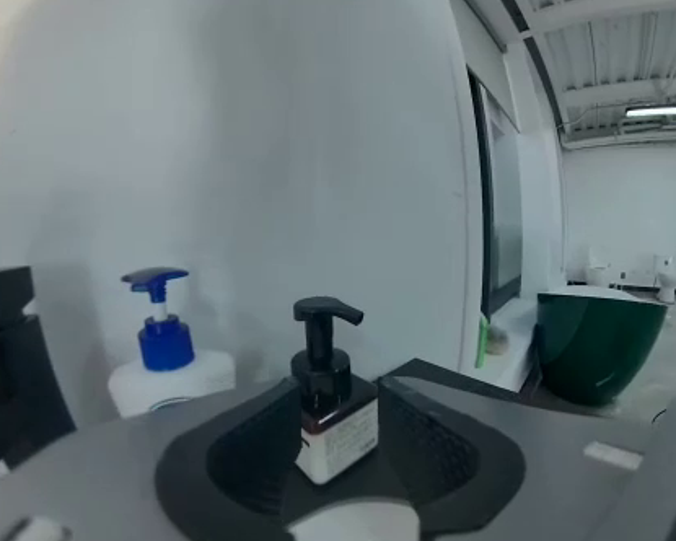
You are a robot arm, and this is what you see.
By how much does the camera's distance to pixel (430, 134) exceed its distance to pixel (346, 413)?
19cm
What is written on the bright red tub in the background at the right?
The tub is dark green, not red.
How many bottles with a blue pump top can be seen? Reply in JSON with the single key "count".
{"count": 1}
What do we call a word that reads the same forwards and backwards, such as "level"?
A word that reads the same both ways is called a palindrome.
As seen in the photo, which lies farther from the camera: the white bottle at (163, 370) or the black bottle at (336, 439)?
the black bottle
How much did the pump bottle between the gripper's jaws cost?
The photo can't tell us what that bottle cost.
